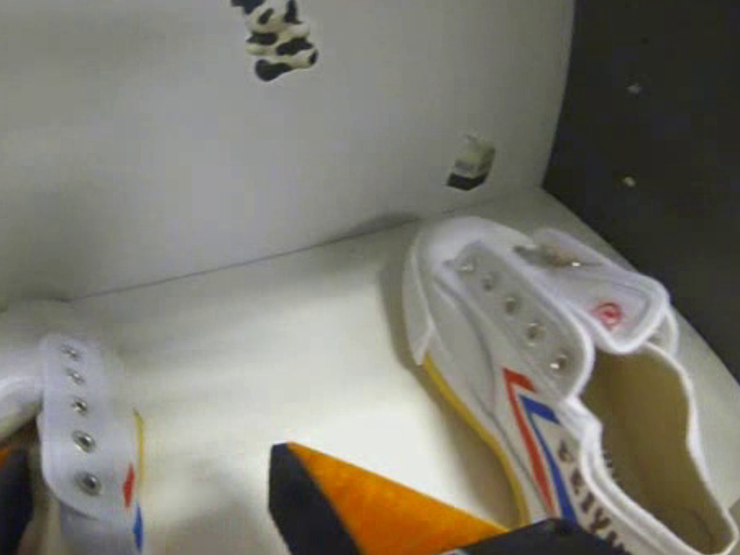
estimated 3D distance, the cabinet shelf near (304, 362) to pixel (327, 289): 5.5 cm
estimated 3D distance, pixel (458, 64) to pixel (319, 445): 22.4 cm
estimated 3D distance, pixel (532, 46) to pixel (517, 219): 12.5 cm
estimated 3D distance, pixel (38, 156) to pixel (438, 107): 21.2 cm
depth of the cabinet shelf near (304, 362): 25.1 cm
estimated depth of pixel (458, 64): 26.9 cm
